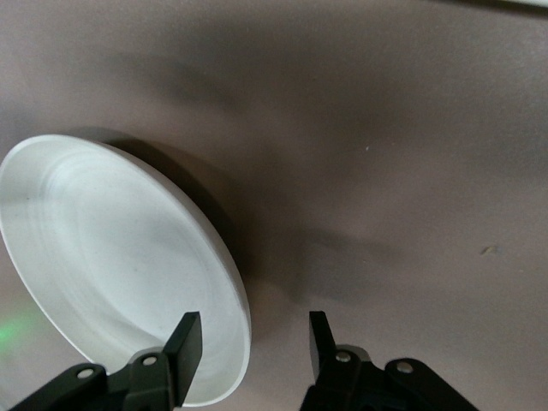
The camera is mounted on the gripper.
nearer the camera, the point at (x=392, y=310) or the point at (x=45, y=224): The point at (x=392, y=310).
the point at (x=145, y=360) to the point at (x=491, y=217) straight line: 0.139m.
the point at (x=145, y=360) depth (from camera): 0.113m.
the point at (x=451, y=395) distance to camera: 0.092m.
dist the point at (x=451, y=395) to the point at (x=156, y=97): 0.174m.
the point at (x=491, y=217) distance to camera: 0.128m.
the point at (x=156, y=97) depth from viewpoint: 0.169m.
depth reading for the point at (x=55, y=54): 0.186m.
